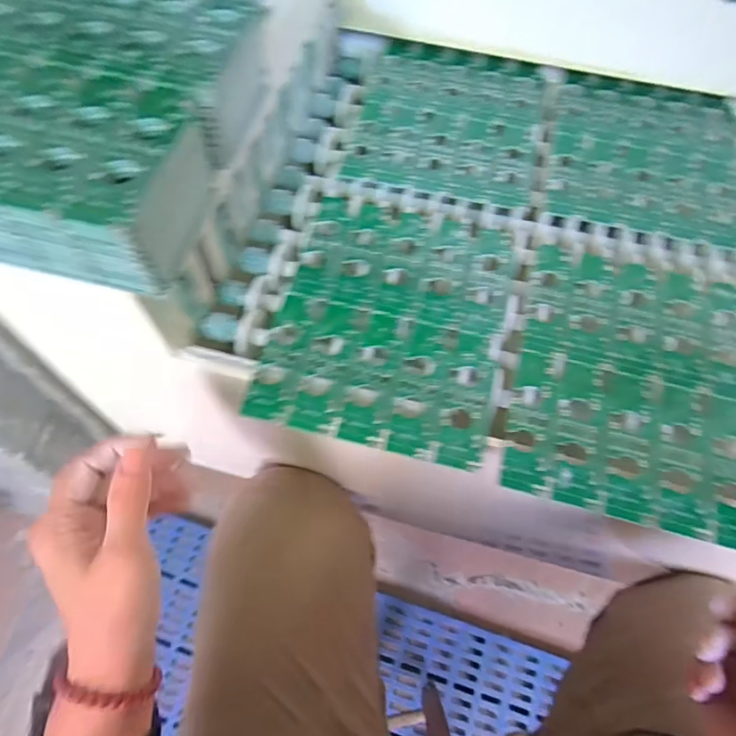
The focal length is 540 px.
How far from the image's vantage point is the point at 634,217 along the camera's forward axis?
46.7cm

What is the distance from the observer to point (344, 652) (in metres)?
0.474

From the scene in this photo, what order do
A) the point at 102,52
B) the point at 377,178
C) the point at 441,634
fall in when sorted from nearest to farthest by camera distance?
the point at 102,52 < the point at 377,178 < the point at 441,634

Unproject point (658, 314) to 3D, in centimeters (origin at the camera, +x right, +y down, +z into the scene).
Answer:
(22.6, -4.1, 42.2)

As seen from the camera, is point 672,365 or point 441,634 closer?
point 672,365

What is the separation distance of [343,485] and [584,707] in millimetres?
288

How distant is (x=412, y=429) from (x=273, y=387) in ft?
0.336

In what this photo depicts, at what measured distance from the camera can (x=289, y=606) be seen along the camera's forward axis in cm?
47.6

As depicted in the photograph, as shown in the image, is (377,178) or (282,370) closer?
(282,370)

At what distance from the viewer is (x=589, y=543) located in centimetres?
56.2

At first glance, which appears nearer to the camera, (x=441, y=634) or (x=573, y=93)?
(x=573, y=93)

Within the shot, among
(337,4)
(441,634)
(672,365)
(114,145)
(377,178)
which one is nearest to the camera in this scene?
(114,145)

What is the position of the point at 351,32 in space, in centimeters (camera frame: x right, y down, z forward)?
(-1.8, -36.5, 59.0)

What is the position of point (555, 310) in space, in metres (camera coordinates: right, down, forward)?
(0.145, -0.044, 0.418)

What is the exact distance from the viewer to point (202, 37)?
1.078 ft

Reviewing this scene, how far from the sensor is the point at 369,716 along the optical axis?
17.77 inches

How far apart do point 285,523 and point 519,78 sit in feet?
1.667

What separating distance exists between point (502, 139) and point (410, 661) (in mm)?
1015

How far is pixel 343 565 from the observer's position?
51.1 centimetres

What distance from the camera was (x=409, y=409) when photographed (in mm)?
379

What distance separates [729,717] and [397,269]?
1.202 ft

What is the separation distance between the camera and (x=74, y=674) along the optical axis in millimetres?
287

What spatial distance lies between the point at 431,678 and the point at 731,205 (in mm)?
1009
